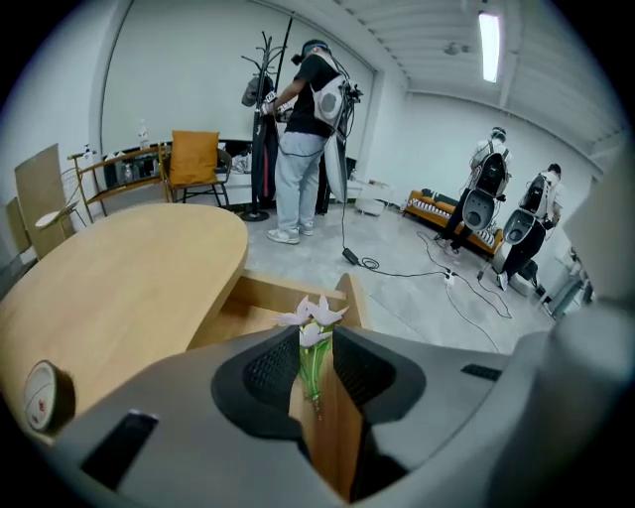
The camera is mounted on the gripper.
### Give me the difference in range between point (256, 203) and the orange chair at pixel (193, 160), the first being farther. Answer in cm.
around 53 cm

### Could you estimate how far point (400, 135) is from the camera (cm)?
around 243 cm

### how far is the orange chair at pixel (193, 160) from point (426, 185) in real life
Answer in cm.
around 367 cm

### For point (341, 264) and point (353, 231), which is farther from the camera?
point (353, 231)

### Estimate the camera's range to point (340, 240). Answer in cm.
around 129 cm

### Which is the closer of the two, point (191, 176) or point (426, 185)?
point (191, 176)

